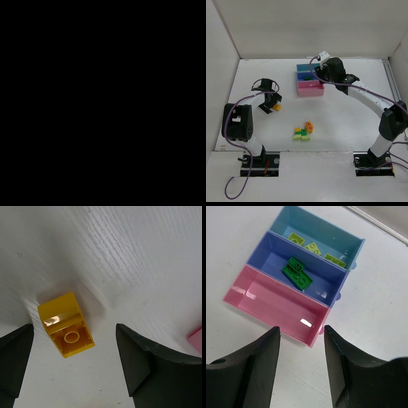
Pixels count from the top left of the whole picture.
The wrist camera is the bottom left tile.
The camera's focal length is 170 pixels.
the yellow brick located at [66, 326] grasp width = 3.1cm
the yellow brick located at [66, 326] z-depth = 12.8cm
